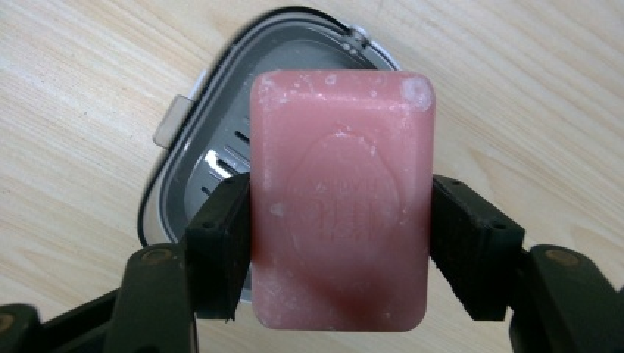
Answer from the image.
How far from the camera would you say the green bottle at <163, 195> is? I'd need a view that shows the green bottle, and this one doesn't.
Distance of the grey slotted soap dish at <192, 172> from the lens? About 0.156 m from the camera.
How far away does pixel <139, 115> sit from the point where this was shot? It's about 0.178 m away.
